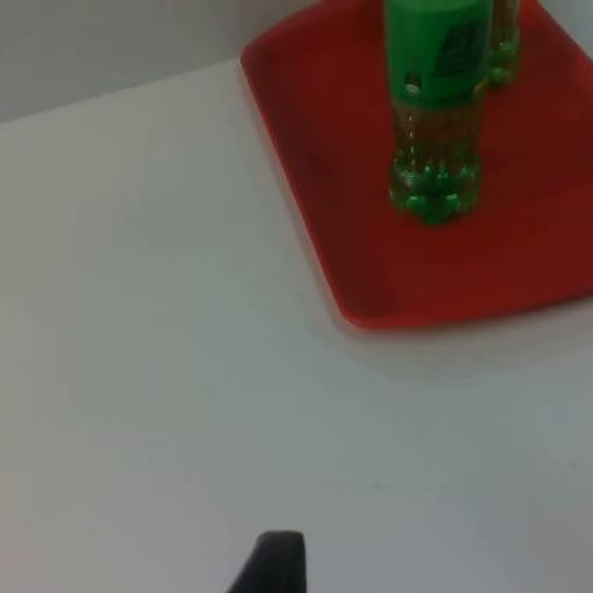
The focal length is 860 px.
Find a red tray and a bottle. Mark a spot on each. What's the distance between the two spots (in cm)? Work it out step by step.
Red tray: at (590, 204), depth ≈ 58.3 cm
Bottle: at (437, 38), depth ≈ 47.4 cm
Difference in the image plane ≈ 13.7 cm
Depth difference = 58.3 - 47.4 = 10.9 cm
Distance = √(difference in the image plane² + depth difference²) = √(13.7² + 10.9²) = 17.5 cm
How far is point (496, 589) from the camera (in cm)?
42.1
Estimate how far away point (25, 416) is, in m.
0.515
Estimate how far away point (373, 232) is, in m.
0.586
